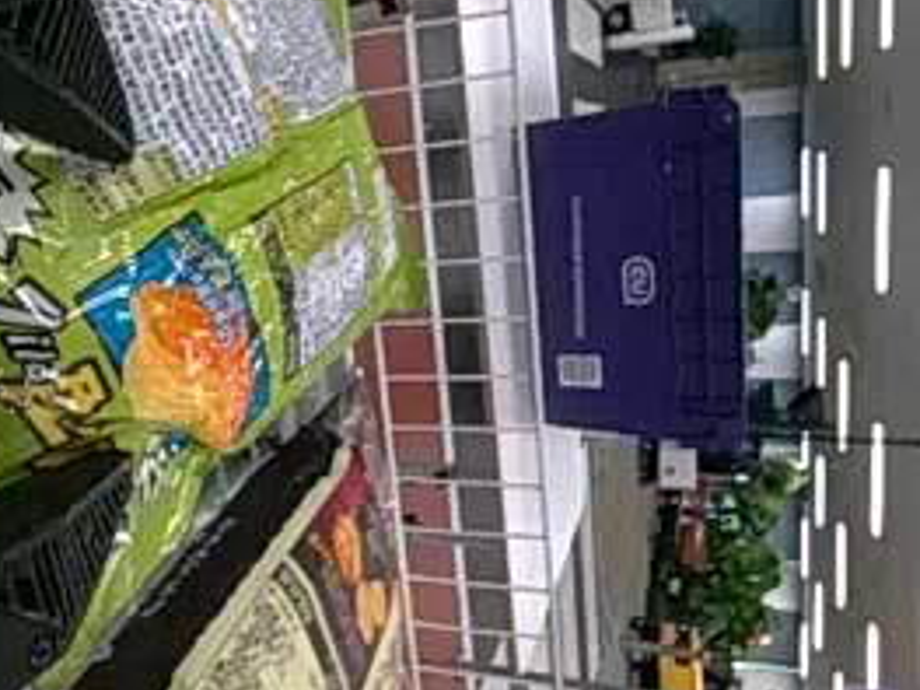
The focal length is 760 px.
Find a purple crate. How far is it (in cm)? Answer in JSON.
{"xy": [638, 352], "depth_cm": 116.9}
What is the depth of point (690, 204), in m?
1.087
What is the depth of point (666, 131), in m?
1.078
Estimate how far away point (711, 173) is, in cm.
106.5
